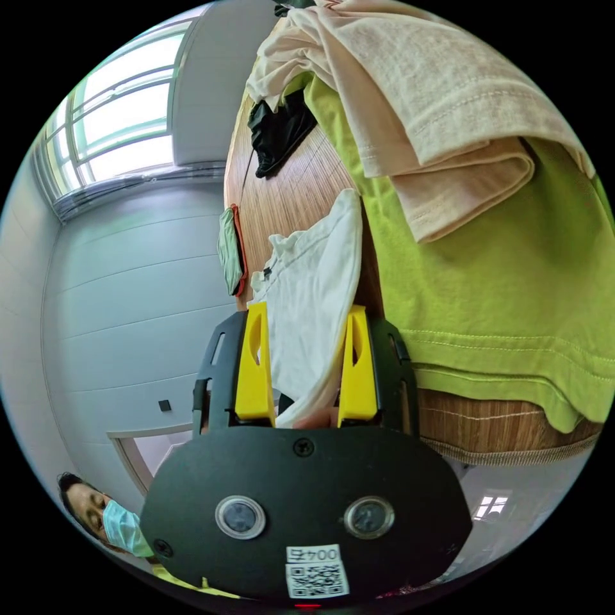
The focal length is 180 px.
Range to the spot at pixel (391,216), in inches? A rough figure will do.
4 in.
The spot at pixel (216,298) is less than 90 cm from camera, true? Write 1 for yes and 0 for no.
0
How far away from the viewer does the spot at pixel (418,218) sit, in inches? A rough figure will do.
3 in.
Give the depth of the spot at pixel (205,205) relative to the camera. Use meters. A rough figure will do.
1.50 m.
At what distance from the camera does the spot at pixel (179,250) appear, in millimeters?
1329 mm.
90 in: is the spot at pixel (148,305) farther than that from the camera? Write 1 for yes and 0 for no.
0
